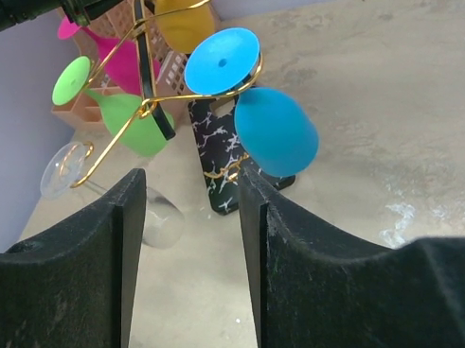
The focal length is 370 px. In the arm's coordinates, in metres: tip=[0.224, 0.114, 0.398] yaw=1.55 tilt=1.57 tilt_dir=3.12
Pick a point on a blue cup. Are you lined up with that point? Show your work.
Blue cup: at (277, 132)
Going straight down, the gripper lands at: (373, 336)
Error right in the image ≈ -0.013 m
Error up in the image ≈ 0.161 m
Image right, in the arm's axes = (cos(yaw), sin(yaw)) = (cos(1.55), sin(1.55)) = (0.021, 1.000)
Image up, in the arm's axes = (-sin(yaw), cos(yaw)) = (-1.000, 0.021)
Move = error right · image right + error up · image up = -0.013 · (0.021, 1.000) + 0.161 · (-1.000, 0.021) = (-0.161, -0.010) m
Target = tip + move = (0.224, 0.114) + (-0.161, -0.010) = (0.063, 0.104) m
Length of the move = √((-0.161)² + (-0.010)²) = 0.161 m
Lined up (within 0.02 m)? 0.161 ≥ 0.02, so no
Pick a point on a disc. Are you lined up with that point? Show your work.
Disc: at (223, 60)
Going straight down, the gripper lands at: (373, 336)
Error right in the image ≈ -0.024 m
Error up in the image ≈ 0.183 m
Image right, in the arm's axes = (cos(yaw), sin(yaw)) = (cos(1.55), sin(1.55)) = (0.021, 1.000)
Image up, in the arm's axes = (-sin(yaw), cos(yaw)) = (-1.000, 0.021)
Move = error right · image right + error up · image up = -0.024 · (0.021, 1.000) + 0.183 · (-1.000, 0.021) = (-0.184, -0.020) m
Target = tip + move = (0.224, 0.114) + (-0.184, -0.020) = (0.040, 0.094) m
Length of the move = √((-0.184)² + (-0.020)²) = 0.185 m
Lined up (within 0.02 m)? 0.185 ≥ 0.02, so no
